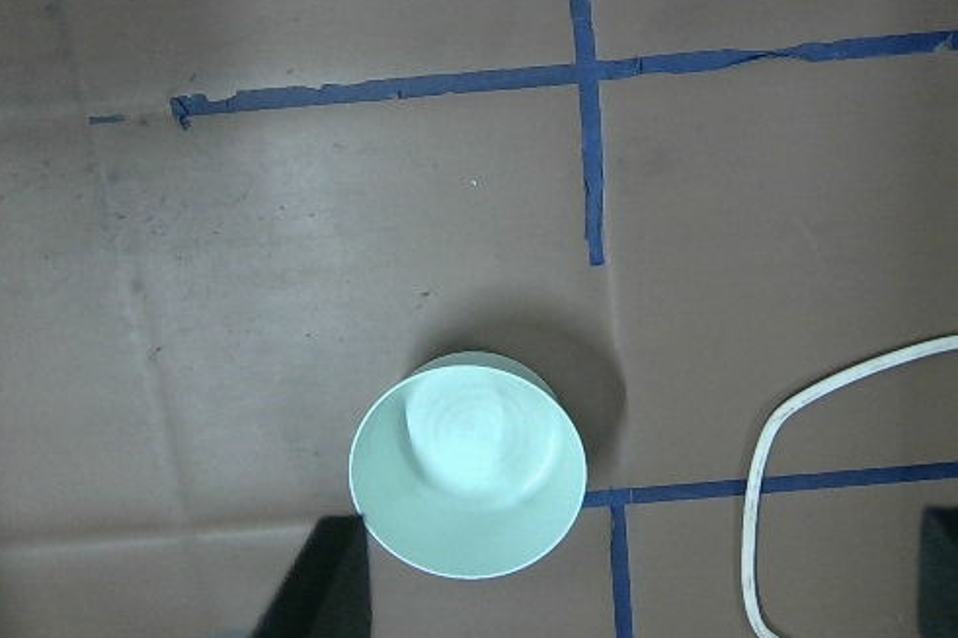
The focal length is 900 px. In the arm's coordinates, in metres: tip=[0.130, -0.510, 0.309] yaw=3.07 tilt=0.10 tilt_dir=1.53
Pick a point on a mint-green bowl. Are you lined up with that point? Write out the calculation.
Mint-green bowl: at (467, 465)
Going straight down, the gripper lands at: (595, 203)
Error right in the picture ≈ -0.072 m
Error up in the picture ≈ -0.147 m
Picture right, in the arm's axes = (cos(yaw), sin(yaw)) = (cos(3.07), sin(3.07)) = (-0.997, 0.072)
Picture up, in the arm's axes = (-sin(yaw), cos(yaw)) = (-0.072, -0.997)
Move = error right · picture right + error up · picture up = -0.072 · (-0.997, 0.072) + (-0.147) · (-0.072, -0.997) = (0.082, 0.141) m
Goal = tip + move = (0.130, -0.510) + (0.082, 0.141) = (0.212, -0.369) m
Length of the move = √(0.082² + 0.141²) = 0.163 m
Lined up (within 0.02 m)? 0.163 ≥ 0.02, so no
